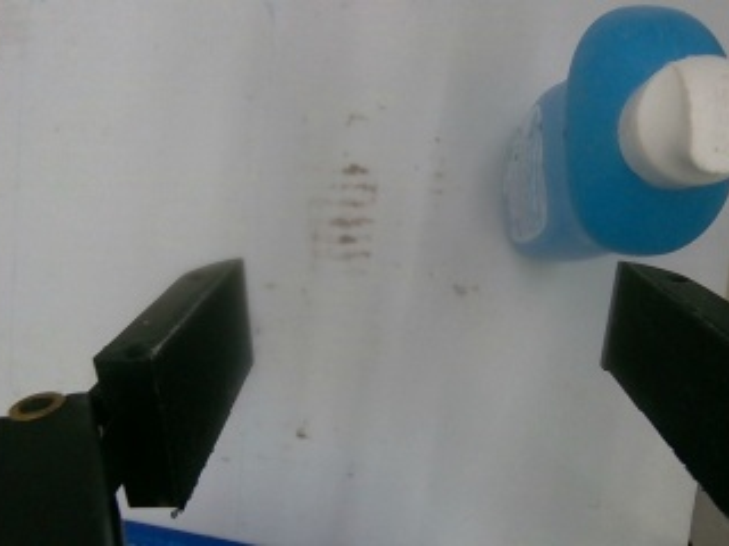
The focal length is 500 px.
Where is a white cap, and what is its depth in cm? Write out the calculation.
Location: (695, 121)
Edge pixels: (673, 62), (713, 181)
Apparent size = √((713 - 673)² + (181 - 62)²) = 126 px
Actual size ≈ 3.2 cm
Distance = focal length · actual size / apparent size = 500 · 3.2 / 126 = 12.7 cm
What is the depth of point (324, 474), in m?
0.333
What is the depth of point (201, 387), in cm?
8.3
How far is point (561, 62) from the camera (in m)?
0.304
